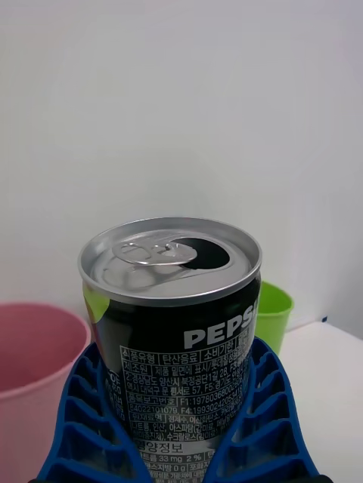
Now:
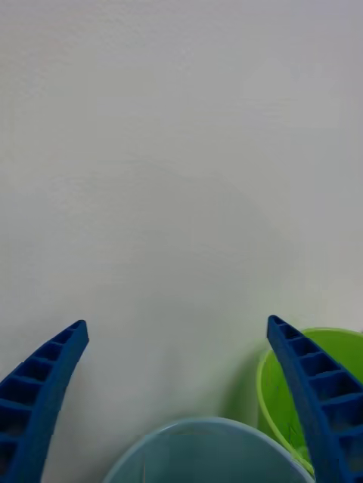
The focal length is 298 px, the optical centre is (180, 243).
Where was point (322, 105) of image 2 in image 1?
[250, 155]
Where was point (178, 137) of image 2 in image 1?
[180, 146]
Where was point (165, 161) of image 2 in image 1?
[173, 154]
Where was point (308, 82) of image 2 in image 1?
[243, 142]
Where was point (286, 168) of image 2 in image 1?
[229, 178]
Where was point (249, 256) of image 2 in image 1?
[204, 215]
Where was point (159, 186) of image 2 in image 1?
[169, 162]
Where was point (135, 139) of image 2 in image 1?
[164, 141]
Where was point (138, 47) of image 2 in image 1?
[172, 111]
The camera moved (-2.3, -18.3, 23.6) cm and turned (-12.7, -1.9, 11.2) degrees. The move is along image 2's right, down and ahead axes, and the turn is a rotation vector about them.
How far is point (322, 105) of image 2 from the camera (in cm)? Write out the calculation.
Match in image 1: (250, 155)
Lens distortion: small
Corrected for the turn = (250, 155) rotated by (12.7, 1.9, -11.2) degrees = (241, 61)
Shift in x = 241 - 322 = -81 px
Pixels from centre = 241 - 180 = 61 px
Depth = (focal length * move right - pixels from centre * move ahead) / shift = (298 * (-2.3) - 61 * 23.6) / (-81) = (-685.4 - 1439.6) / (-81) = -2125 / (-81) = 26.2 cm
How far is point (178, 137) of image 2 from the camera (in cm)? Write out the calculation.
Match in image 1: (180, 146)
Lens distortion: small
Corrected for the turn = (180, 146) rotated by (12.7, 1.9, -11.2) degrees = (163, 67)
Shift in y = 67 - 137 = -70 px
Pixels from centre = 67 - 243 = -176 px
Depth = (focal length * move down - pixels from centre * move ahead) / shift = (298 * (-18.3) - (-176) * 23.6) / (-70) = (-5453.4 - (-4153.6)) / (-70) = -1299.8 / (-70) = 18.6 cm
